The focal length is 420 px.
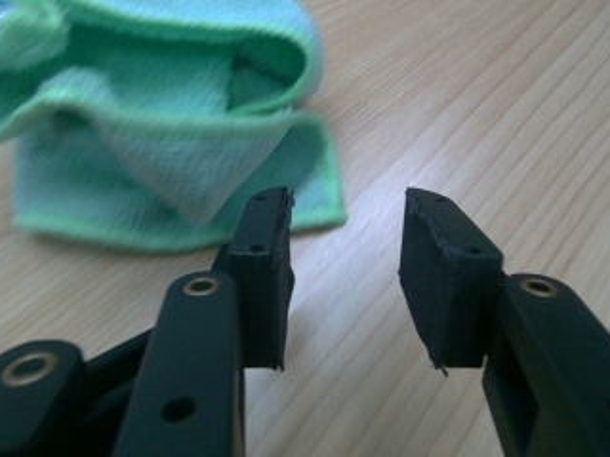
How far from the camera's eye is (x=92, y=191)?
0.486 feet

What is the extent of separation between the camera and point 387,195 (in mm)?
159

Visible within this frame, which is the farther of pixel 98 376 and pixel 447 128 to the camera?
pixel 447 128

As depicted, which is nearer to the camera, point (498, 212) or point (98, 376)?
point (98, 376)

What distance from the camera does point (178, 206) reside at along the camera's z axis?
5.23 inches

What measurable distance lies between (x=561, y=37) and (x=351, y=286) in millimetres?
171

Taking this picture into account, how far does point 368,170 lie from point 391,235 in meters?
0.030

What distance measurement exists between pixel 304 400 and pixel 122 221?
3.40 inches

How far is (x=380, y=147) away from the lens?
17.0 cm

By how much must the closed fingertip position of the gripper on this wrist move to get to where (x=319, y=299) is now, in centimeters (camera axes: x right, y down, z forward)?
(-0.4, 2.9, 3.3)

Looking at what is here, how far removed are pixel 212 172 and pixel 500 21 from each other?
17.4cm

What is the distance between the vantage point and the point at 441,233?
84 millimetres

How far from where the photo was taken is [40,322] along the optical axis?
0.139 meters

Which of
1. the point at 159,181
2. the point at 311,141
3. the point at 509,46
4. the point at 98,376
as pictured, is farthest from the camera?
the point at 509,46

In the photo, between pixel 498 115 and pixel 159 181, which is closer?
pixel 159 181

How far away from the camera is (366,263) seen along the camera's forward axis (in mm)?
146

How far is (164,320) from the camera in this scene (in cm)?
6.8

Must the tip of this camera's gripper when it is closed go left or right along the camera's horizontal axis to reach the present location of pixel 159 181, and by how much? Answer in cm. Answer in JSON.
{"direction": "left", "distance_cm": 5.2}

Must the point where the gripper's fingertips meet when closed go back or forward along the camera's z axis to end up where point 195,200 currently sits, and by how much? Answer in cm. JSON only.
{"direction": "forward", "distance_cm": 2.0}

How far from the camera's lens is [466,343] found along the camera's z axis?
0.266 ft

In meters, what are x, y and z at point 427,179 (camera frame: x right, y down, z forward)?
(0.049, -0.019, 0.162)

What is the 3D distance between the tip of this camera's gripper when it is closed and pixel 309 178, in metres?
0.057

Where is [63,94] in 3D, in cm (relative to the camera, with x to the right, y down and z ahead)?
(-6.0, -3.3, 10.5)

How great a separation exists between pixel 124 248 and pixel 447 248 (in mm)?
116

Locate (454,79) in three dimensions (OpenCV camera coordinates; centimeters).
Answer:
(6.9, -6.9, 18.7)

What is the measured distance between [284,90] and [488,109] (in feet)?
0.294

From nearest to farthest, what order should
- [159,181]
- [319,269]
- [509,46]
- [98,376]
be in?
[98,376]
[159,181]
[319,269]
[509,46]
